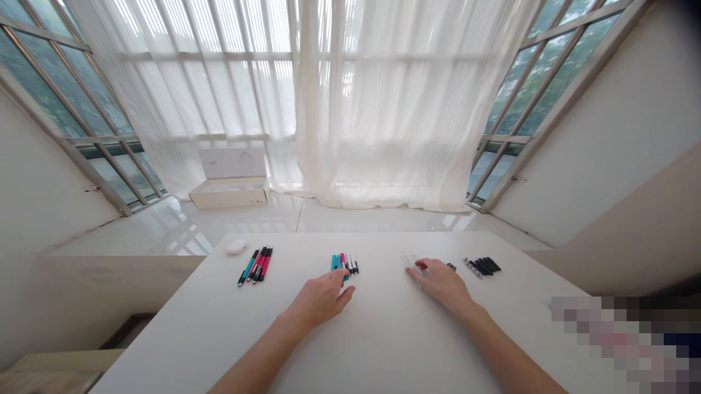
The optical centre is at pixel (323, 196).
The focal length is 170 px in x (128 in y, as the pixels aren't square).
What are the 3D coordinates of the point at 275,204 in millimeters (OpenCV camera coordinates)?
(-358, 83, 1265)

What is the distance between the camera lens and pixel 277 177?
108.7 centimetres

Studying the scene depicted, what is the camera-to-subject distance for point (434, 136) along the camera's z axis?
0.871 m

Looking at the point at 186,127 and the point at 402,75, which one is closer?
the point at 402,75

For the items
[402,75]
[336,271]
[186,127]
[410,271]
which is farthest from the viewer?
[186,127]

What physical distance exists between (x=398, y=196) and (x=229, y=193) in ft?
2.974

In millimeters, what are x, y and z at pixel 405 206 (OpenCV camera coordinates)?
(431, 73, 901)

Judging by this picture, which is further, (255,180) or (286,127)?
(255,180)

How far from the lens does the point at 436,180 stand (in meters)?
0.941

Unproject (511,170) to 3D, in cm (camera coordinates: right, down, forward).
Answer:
(78.4, -14.5, 71.6)

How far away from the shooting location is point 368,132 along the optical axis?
860 millimetres

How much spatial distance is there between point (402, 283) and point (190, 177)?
1219mm

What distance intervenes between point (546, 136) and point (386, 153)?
550 mm

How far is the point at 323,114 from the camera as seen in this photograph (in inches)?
31.26

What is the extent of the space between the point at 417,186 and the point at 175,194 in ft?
4.493

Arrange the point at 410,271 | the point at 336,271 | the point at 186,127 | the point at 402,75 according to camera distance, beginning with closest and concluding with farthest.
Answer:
1. the point at 336,271
2. the point at 410,271
3. the point at 402,75
4. the point at 186,127

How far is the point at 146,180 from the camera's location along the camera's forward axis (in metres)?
0.938

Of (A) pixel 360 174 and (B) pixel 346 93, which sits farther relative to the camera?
(A) pixel 360 174

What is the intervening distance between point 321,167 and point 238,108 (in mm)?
567

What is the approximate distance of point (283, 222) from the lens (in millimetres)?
1341

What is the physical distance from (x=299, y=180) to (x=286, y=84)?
0.632m

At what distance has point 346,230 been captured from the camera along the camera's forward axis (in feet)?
4.174

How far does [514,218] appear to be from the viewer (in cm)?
73.5
